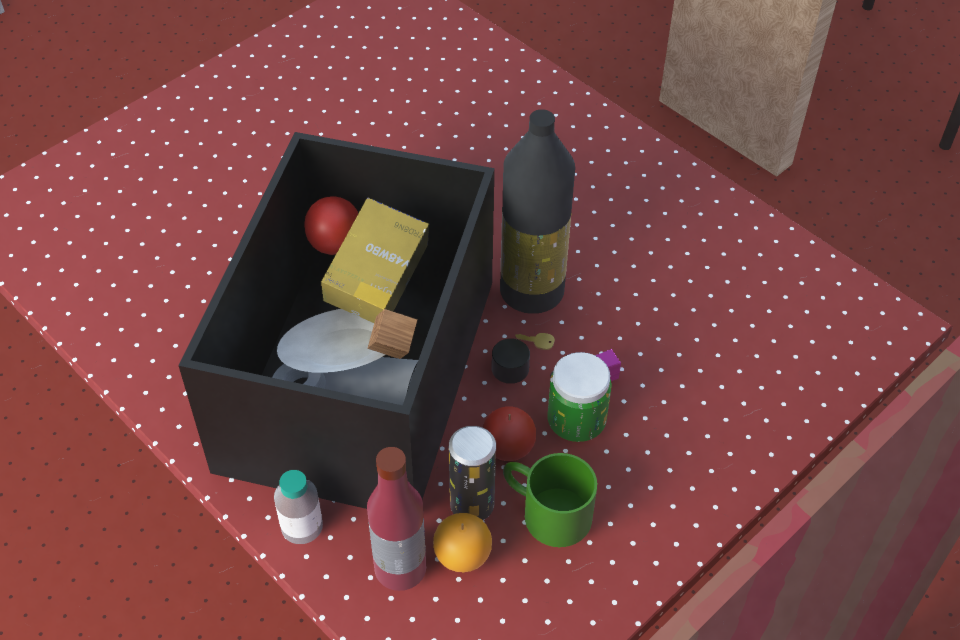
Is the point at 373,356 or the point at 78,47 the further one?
the point at 78,47

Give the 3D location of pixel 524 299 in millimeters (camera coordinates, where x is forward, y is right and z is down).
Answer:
(1705, 59, -27)

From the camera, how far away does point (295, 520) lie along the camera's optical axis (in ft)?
4.799

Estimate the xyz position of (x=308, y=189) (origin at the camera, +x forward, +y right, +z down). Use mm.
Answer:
(1688, -225, -171)

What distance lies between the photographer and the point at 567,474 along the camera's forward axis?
1.523 metres

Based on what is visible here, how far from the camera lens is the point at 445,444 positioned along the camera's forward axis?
1594mm

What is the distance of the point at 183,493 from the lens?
8.107ft

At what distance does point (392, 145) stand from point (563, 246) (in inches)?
15.90

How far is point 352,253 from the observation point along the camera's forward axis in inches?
61.13

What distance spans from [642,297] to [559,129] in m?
0.345

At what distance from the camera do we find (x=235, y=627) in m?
2.299

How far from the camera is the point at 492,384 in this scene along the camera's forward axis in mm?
1652

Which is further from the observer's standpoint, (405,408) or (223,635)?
(223,635)

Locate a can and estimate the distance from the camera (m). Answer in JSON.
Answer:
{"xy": [472, 471], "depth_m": 1.432}

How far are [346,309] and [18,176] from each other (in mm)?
623

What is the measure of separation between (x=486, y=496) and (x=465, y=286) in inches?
9.97

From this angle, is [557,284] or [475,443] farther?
[557,284]

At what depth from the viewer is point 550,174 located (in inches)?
60.52
